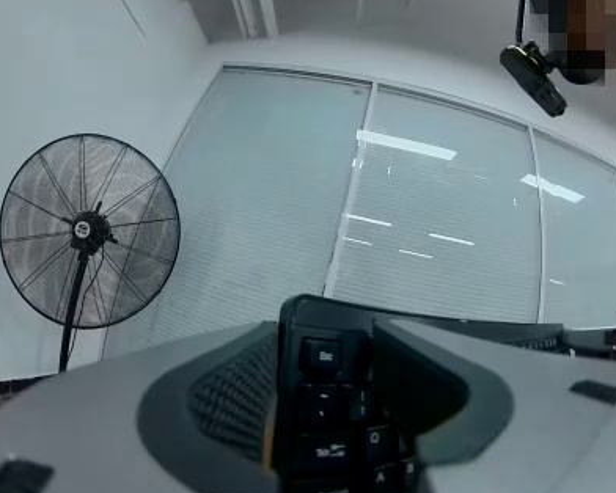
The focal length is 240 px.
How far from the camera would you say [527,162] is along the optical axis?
1.03 metres

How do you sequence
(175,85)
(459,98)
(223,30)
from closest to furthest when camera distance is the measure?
1. (459,98)
2. (175,85)
3. (223,30)

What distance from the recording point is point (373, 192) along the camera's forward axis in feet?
3.60

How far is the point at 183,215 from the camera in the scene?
1.16m

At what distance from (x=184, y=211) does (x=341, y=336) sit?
1271 mm

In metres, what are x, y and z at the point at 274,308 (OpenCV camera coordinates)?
(-0.149, 0.276, 1.048)

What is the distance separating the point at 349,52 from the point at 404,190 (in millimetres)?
1065

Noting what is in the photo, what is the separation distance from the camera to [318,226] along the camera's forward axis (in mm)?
1095

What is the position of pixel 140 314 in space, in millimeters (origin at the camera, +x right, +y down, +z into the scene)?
(-852, 371, 1090)

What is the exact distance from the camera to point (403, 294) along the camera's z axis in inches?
39.72

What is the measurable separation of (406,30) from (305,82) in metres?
0.98

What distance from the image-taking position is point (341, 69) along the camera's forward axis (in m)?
1.23

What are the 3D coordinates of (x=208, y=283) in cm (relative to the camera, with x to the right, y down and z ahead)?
(-46.9, 18.1, 109.3)

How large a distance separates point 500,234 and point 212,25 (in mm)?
2458

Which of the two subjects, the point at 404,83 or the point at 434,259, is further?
the point at 404,83

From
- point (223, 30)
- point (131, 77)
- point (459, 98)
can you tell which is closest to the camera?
point (131, 77)

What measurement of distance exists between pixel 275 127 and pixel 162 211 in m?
0.73

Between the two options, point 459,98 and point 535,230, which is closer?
point 535,230

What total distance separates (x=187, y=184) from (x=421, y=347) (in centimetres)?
136.7

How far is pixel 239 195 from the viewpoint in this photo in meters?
1.15

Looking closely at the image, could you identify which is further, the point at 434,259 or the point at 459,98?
the point at 459,98

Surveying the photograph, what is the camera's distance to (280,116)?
1219mm

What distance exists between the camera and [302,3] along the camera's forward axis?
1.39 meters
